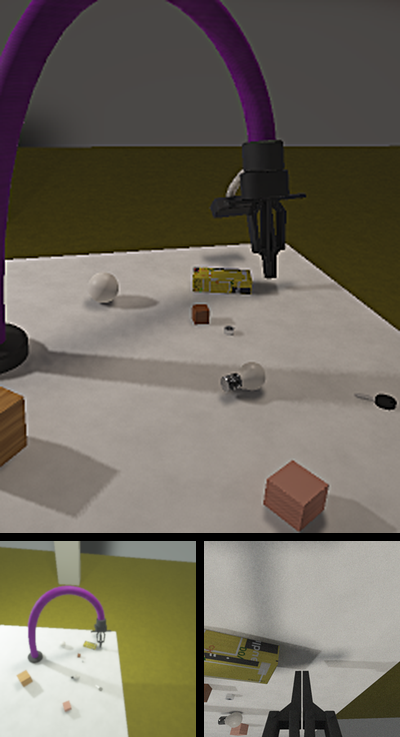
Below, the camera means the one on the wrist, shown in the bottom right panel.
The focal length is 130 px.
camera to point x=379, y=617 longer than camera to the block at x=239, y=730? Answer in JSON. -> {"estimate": false}
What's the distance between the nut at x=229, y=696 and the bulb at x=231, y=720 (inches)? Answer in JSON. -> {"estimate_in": 4.5}
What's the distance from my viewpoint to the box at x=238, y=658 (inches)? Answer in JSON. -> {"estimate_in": 4.1}
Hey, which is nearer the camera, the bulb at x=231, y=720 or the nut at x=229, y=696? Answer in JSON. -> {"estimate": "nut"}
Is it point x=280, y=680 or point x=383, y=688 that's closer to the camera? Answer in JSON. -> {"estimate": "point x=280, y=680"}
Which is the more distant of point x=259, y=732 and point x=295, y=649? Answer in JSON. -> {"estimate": "point x=259, y=732"}
